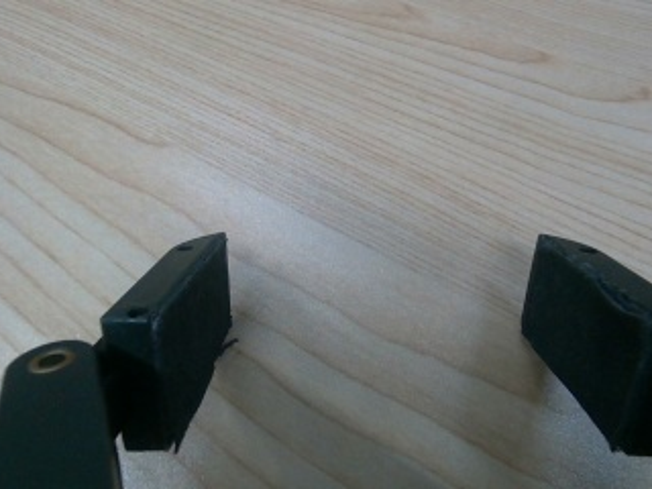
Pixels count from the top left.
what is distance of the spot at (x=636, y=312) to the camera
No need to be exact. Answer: 6 cm.
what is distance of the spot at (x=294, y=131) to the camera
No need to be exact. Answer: 14 cm.
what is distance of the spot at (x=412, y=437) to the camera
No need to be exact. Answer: 9 cm.
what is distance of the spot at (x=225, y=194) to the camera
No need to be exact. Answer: 13 cm.
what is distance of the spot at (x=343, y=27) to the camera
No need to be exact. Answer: 16 cm.
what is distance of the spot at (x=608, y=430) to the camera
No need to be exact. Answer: 7 cm.
